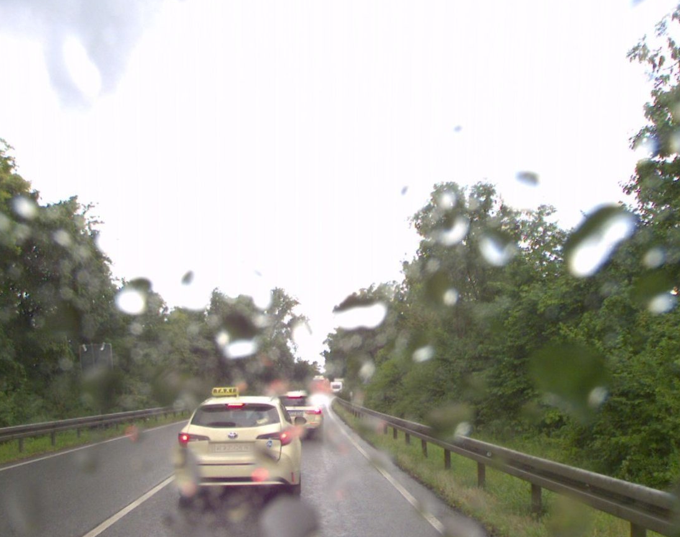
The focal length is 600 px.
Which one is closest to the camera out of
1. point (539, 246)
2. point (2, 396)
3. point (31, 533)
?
point (31, 533)

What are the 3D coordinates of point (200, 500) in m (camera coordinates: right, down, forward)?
(-1.94, 3.12, 7.74)

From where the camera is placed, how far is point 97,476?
395 inches

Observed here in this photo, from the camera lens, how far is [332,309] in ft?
201

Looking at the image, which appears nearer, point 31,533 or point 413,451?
point 31,533

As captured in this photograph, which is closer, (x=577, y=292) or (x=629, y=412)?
(x=629, y=412)

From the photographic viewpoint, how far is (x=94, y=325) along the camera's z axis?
25.6 metres

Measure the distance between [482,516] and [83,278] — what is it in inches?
942

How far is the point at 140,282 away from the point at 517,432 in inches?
1402

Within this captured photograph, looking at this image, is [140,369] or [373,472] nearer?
[373,472]

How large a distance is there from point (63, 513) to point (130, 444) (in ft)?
32.9

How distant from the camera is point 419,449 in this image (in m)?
13.5

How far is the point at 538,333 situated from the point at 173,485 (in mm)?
10562

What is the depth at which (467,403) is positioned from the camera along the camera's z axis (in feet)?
70.0

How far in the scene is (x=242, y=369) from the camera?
75.4 meters

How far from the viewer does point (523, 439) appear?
1509cm

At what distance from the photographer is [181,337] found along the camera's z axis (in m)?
53.9

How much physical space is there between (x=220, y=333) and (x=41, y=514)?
57659 mm

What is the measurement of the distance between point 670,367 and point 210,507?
7851 millimetres

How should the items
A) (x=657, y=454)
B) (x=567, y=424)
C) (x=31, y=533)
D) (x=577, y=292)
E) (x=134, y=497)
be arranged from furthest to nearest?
(x=577, y=292), (x=567, y=424), (x=657, y=454), (x=134, y=497), (x=31, y=533)

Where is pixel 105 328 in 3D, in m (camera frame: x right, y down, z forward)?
(-11.52, 2.84, 28.44)

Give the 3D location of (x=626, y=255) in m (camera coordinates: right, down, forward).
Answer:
(6.48, -0.17, 14.85)

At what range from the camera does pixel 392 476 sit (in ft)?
32.7
